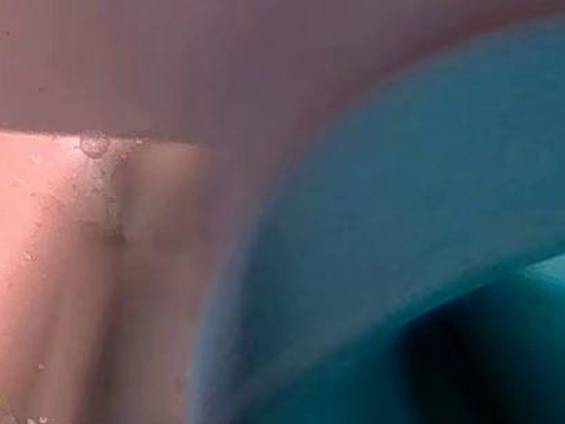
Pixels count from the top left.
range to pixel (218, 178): 13 cm
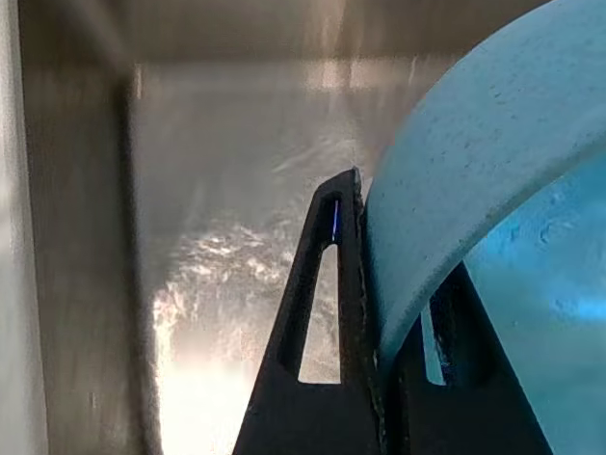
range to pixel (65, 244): 27 cm
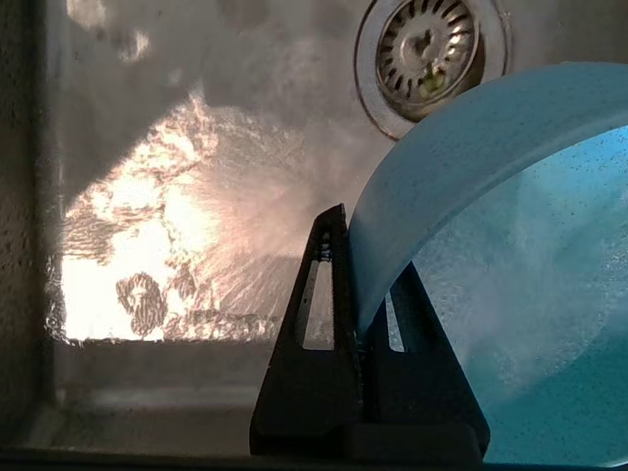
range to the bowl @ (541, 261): 16 cm
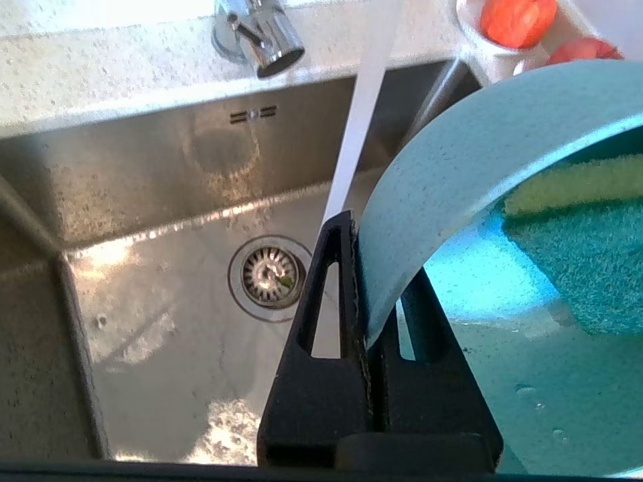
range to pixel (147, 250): 51 cm
